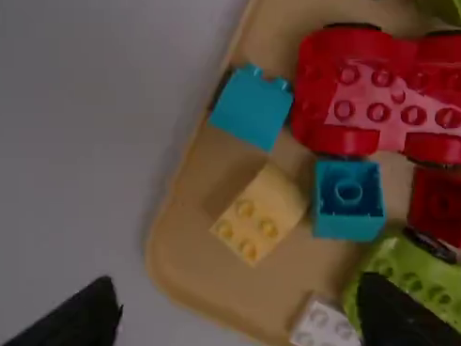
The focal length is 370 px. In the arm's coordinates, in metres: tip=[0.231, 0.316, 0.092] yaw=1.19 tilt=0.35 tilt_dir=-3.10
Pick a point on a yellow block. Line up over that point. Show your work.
Yellow block: pixel (259, 215)
Where the gripper would land: (265, 200)
Error right in the image ≈ -0.003 m
Error up in the image ≈ -0.009 m
Image right, in the arm's axes = (cos(yaw), sin(yaw)) = (cos(1.19), sin(1.19)) = (0.372, 0.928)
Image up, in the arm's axes = (-sin(yaw), cos(yaw)) = (-0.928, 0.372)
Move = error right × image right + error up × image up = -0.003 × (0.372, 0.928) + (-0.009) × (-0.928, 0.372) = (0.007, -0.006) m
New position = tip + move = (0.231, 0.316) + (0.007, -0.006) = (0.238, 0.310) m
Length of the move = √(0.007² + (-0.006)²) = 0.009 m
Lined up before moving (within 0.02 m)? 0.009 < 0.02, so yes
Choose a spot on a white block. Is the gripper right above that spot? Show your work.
White block: pixel (328, 338)
Where the gripper would land: (265, 200)
Error right in the image ≈ 0.037 m
Error up in the image ≈ -0.087 m
Image right, in the arm's axes = (cos(yaw), sin(yaw)) = (cos(1.19), sin(1.19)) = (0.372, 0.928)
Image up, in the arm's axes = (-sin(yaw), cos(yaw)) = (-0.928, 0.372)
Move = error right × image right + error up × image up = 0.037 × (0.372, 0.928) + (-0.087) × (-0.928, 0.372) = (0.095, 0.002) m
New position = tip + move = (0.231, 0.316) + (0.095, 0.002) = (0.326, 0.318) m
Length of the move = √(0.095² + 0.002²) = 0.095 m
Lined up (within 0.02 m)? 0.095 ≥ 0.02, so no
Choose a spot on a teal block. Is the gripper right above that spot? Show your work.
Teal block: pixel (348, 200)
Where the gripper would land: (265, 200)
Error right in the image ≈ 0.042 m
Error up in the image ≈ 0.003 m
Image right, in the arm's axes = (cos(yaw), sin(yaw)) = (cos(1.19), sin(1.19)) = (0.372, 0.928)
Image up, in the arm's axes = (-sin(yaw), cos(yaw)) = (-0.928, 0.372)
Move = error right × image right + error up × image up = 0.042 × (0.372, 0.928) + 0.003 × (-0.928, 0.372) = (0.013, 0.040) m
New position = tip + move = (0.231, 0.316) + (0.013, 0.040) = (0.244, 0.356) m
Length of the move = √(0.013² + 0.040²) = 0.042 m
Lined up (within 0.02 m)? 0.042 ≥ 0.02, so no
